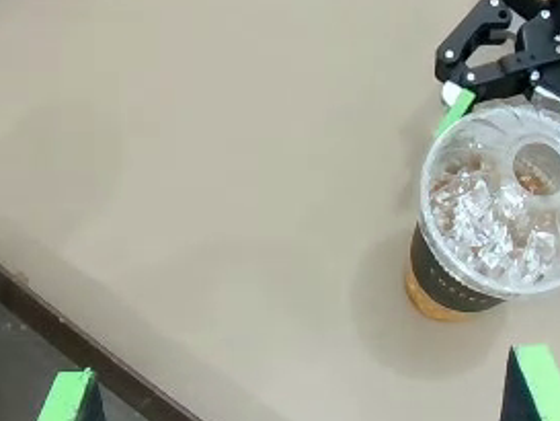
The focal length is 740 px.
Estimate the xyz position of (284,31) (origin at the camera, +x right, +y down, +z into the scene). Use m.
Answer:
(0.004, -0.132, 0.542)

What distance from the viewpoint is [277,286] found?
473 mm

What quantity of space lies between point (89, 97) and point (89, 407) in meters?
0.419

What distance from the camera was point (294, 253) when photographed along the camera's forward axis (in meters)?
0.481

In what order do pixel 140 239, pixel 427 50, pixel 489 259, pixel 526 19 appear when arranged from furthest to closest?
pixel 427 50
pixel 140 239
pixel 526 19
pixel 489 259

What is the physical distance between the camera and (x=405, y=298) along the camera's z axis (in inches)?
18.57

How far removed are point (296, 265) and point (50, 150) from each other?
0.191 meters

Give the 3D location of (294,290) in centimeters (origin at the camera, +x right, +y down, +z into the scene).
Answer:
(1.0, 5.1, 47.2)

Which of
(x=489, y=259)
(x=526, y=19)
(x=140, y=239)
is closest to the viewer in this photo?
(x=489, y=259)

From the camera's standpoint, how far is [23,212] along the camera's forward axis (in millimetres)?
490

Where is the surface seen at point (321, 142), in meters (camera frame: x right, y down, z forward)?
(0.028, -0.046, 0.508)

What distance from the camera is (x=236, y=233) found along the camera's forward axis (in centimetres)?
48.6

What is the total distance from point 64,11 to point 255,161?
20.0 cm

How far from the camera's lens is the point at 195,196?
494 millimetres

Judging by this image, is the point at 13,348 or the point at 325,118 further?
the point at 325,118

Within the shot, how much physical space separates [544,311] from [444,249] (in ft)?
0.588

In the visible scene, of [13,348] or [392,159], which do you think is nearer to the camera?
[13,348]

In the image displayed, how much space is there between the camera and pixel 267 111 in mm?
518

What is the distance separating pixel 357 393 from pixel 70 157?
252 millimetres

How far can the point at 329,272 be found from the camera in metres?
0.476

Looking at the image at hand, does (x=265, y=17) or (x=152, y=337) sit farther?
(x=265, y=17)

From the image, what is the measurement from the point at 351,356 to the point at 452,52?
0.193 metres

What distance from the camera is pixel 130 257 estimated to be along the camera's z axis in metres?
0.479
